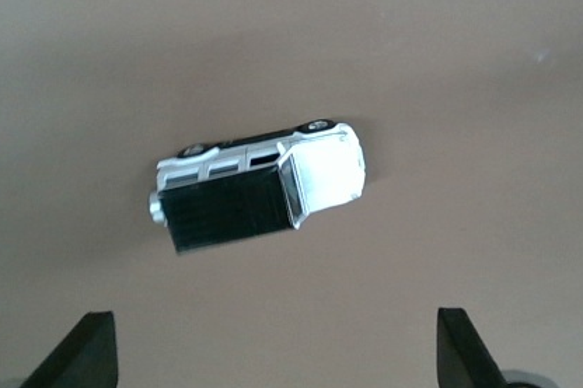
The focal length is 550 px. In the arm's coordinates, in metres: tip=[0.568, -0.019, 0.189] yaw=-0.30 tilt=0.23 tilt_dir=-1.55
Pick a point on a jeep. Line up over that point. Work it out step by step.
Jeep: at (258, 189)
Spot straight below the gripper: (274, 119)
Error right in the image ≈ -0.011 m
Error up in the image ≈ -0.026 m
Image right, in the arm's axes = (cos(yaw), sin(yaw)) = (cos(-0.30), sin(-0.30)) = (0.955, -0.296)
Image up, in the arm's axes = (-sin(yaw), cos(yaw)) = (0.296, 0.955)
Move = error right × image right + error up × image up = -0.011 × (0.955, -0.296) + (-0.026) × (0.296, 0.955) = (-0.018, -0.022) m
Target = tip + move = (0.568, -0.019) + (-0.018, -0.022) = (0.550, -0.041) m
Distance to move = √((-0.018)² + (-0.022)²) = 0.028 m
Lined up before moving (within 0.02 m)? 0.028 ≥ 0.02, so no
